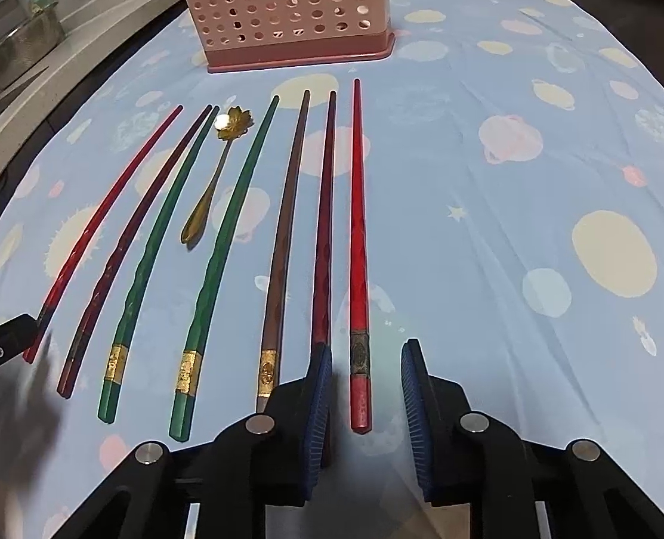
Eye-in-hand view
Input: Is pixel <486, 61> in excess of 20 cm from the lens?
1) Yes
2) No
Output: 1) Yes
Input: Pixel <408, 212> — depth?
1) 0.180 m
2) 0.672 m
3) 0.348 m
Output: 1) 0.180 m
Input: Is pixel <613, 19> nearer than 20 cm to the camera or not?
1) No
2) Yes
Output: 1) No
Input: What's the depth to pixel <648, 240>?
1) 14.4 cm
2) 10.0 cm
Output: 1) 14.4 cm
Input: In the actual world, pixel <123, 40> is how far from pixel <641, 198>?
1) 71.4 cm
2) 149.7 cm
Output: 1) 71.4 cm
